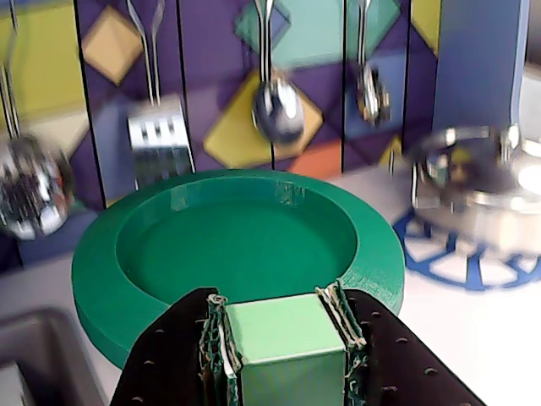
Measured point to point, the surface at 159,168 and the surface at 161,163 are 0.004 m apart.
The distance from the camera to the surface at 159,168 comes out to 0.357 m.
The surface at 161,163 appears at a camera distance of 0.356 m.
